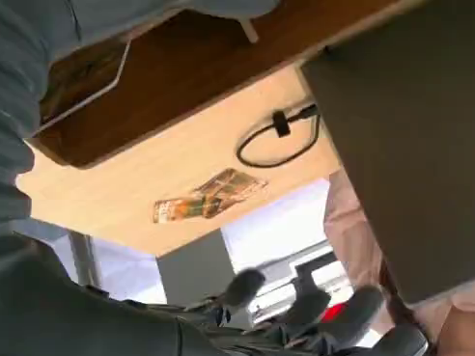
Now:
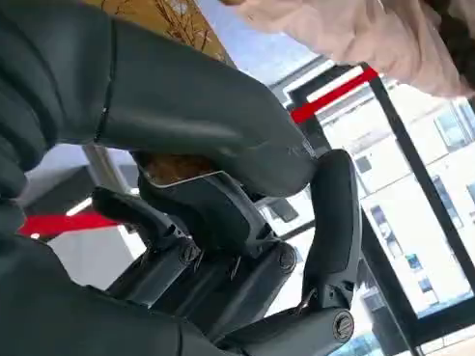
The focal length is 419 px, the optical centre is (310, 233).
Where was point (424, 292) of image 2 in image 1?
out of view
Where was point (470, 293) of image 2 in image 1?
out of view
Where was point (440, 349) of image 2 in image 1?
out of view
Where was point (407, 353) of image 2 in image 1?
out of view
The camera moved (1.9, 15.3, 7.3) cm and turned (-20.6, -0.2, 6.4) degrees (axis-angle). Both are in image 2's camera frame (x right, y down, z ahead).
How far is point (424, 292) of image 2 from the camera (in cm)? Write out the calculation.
In image 1: out of view, so can't triangulate
Depth by eye ≈ 331.8 cm
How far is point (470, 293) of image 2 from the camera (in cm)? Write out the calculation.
In image 1: out of view, so can't triangulate
Depth by eye ≈ 318.1 cm
